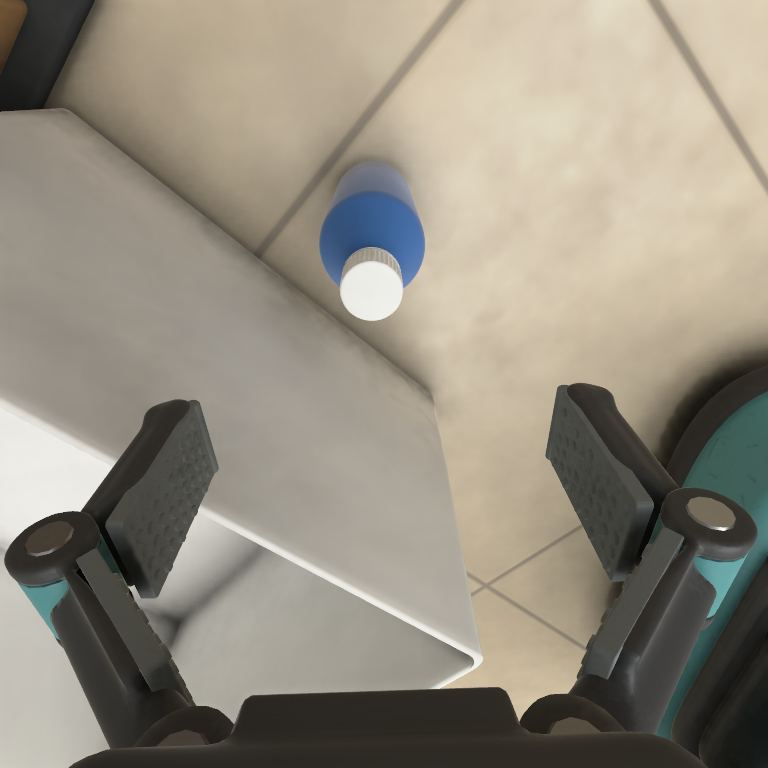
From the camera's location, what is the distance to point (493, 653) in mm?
723

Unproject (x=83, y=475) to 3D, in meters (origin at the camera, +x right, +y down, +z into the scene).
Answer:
(-0.325, 0.099, 0.518)

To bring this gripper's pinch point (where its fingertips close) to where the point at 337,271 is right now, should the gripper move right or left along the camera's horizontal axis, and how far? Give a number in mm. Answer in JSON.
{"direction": "left", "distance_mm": 23}

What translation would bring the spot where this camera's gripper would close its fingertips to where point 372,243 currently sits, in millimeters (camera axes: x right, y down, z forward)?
(-4, -80, 96)

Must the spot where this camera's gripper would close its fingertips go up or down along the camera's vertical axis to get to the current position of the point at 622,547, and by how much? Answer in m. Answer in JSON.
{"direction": "down", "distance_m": 0.022}

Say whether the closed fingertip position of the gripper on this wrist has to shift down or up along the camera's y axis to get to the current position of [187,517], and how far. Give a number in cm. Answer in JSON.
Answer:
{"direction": "down", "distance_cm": 2.1}

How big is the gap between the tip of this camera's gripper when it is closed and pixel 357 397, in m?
0.219

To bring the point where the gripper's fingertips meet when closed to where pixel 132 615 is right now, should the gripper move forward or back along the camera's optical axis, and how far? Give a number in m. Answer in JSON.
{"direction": "back", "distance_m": 0.060}

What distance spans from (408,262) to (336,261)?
0.038 m

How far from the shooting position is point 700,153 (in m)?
0.365

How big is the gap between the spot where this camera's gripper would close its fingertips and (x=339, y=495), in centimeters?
13.6

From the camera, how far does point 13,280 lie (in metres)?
0.203

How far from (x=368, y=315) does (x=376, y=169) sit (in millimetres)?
156

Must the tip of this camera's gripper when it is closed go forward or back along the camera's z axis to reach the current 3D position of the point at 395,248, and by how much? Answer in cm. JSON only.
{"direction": "forward", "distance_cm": 10.2}

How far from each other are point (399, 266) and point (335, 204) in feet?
0.210

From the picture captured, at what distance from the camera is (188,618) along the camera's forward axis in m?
0.643

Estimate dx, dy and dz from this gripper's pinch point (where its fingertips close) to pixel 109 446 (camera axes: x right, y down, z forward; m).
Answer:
(-0.103, 0.012, 0.046)

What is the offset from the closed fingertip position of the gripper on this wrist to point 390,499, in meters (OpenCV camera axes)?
(0.005, 0.059, 0.157)

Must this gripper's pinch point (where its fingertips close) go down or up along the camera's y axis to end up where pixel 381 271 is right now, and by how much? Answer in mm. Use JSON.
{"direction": "up", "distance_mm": 60}

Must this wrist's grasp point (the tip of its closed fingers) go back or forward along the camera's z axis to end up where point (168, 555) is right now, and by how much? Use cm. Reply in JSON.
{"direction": "back", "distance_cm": 2.5}
